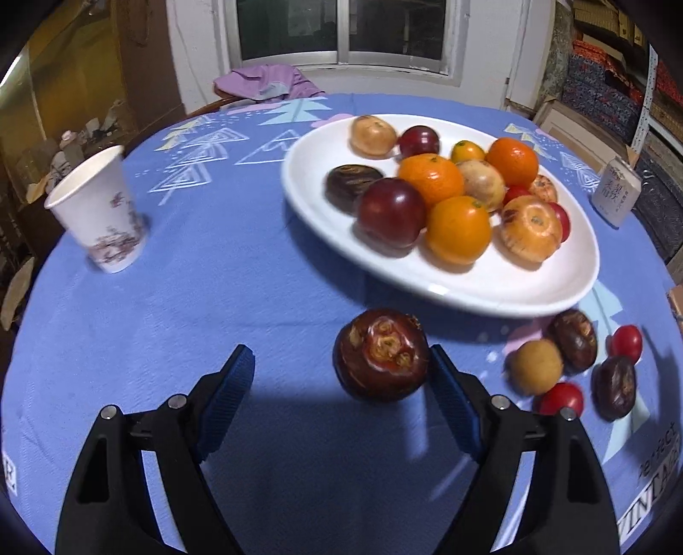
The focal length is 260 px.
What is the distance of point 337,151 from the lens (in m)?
0.216

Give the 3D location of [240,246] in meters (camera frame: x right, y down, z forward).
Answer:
(-0.065, -0.023, 0.166)

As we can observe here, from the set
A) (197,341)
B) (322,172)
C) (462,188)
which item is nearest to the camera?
(197,341)

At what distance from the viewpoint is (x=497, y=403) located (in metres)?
0.067

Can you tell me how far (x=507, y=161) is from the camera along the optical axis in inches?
6.02

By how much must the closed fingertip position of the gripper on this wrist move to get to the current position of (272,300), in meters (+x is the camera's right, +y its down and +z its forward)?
(-0.035, -0.024, 0.010)

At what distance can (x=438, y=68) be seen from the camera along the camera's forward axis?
3.136 feet

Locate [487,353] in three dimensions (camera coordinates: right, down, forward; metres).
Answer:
(0.079, 0.038, 0.119)

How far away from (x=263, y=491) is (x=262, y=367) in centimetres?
6.0

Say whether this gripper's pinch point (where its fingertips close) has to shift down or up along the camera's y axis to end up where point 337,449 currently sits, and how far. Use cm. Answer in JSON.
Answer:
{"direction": "down", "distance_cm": 3.6}

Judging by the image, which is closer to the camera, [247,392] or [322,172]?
[247,392]

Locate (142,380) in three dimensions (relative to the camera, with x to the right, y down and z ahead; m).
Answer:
(-0.107, 0.054, 0.107)

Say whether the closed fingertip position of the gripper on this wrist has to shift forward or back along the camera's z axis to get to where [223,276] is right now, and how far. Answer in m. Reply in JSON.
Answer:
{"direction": "forward", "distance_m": 0.021}

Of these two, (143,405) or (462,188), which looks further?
(462,188)

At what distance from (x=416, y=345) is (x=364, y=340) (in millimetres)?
22

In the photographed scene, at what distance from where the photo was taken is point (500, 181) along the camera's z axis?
15.4cm

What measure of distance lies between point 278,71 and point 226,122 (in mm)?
628

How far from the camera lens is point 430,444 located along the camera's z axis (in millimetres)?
94

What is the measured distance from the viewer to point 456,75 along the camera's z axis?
0.921m

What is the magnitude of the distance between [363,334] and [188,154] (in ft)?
1.067

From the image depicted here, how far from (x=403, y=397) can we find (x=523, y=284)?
0.108m

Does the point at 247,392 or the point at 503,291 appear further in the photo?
the point at 503,291

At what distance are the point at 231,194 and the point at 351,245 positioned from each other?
0.483 feet

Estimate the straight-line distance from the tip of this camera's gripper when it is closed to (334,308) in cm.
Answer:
2.2

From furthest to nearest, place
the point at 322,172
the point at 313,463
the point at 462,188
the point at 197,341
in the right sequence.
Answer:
the point at 322,172 > the point at 462,188 > the point at 197,341 > the point at 313,463

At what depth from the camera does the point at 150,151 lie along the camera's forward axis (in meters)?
0.302

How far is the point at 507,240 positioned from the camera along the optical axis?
0.141 meters
